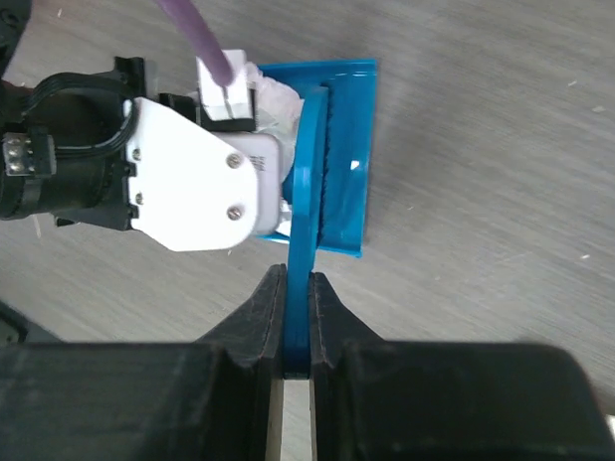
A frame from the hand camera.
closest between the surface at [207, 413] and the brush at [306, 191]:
the surface at [207, 413]
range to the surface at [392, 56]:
10 inches
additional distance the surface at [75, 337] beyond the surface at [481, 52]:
5 inches
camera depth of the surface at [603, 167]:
9 inches
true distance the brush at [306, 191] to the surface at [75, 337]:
14 inches
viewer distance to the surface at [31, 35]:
13 inches
